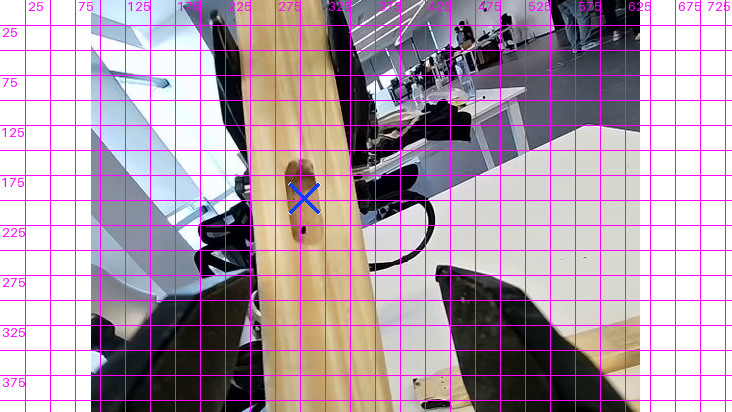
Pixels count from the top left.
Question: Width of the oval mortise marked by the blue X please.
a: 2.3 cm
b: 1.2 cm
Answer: b: 1.2 cm

